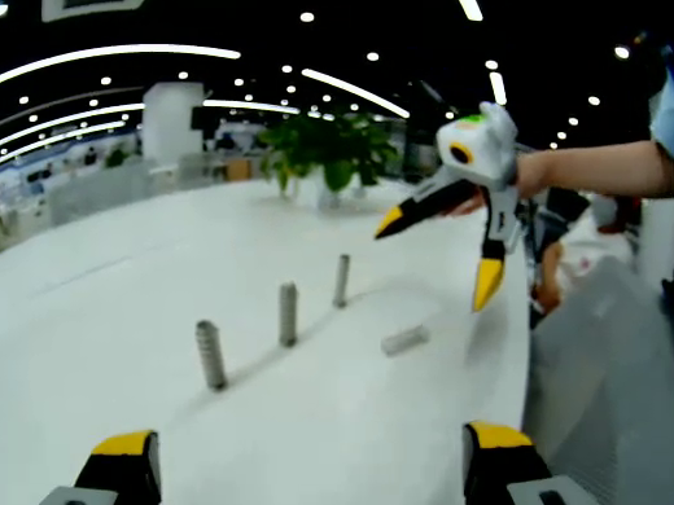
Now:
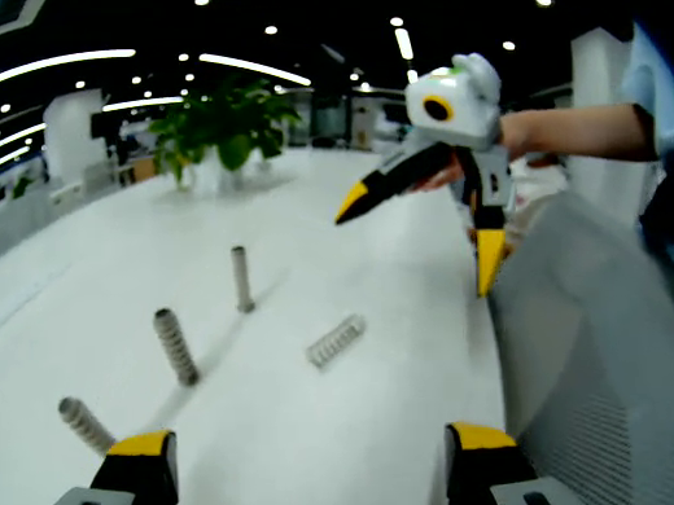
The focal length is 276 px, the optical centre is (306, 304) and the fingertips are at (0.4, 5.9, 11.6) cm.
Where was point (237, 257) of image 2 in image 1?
[343, 262]
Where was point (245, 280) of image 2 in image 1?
[344, 282]
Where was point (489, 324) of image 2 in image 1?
[526, 349]
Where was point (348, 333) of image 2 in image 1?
[414, 339]
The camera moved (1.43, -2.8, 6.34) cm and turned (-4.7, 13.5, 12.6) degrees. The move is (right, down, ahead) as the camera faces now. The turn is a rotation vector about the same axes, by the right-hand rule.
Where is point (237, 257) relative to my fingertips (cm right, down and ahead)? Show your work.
Same point in image 1: (343, 262)
Lens distortion: too large to triangulate
Depth by eye ≈ 20.8 cm
Right of the camera ≈ -5.3 cm
Down from the camera ≈ -3.7 cm
From the fingertips = (right, down, depth) - fingertips = (-5.3, -3.7, 20.8) - (0.4, 5.9, 11.6) = (-5.7, -9.6, 9.2) cm
Would closing now pinch that exact spot? no
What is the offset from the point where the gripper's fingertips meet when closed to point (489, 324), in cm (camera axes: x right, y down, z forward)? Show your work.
Same point in image 1: (526, 349)
Lens distortion: too large to triangulate
Depth by eye ≈ 22.1 cm
Right of the camera ≈ 17.4 cm
Down from the camera ≈ 1.9 cm
From the fingertips = (right, down, depth) - fingertips = (17.4, 1.9, 22.1) - (0.4, 5.9, 11.6) = (17.0, -4.0, 10.5) cm
Would closing now pinch that exact spot? no
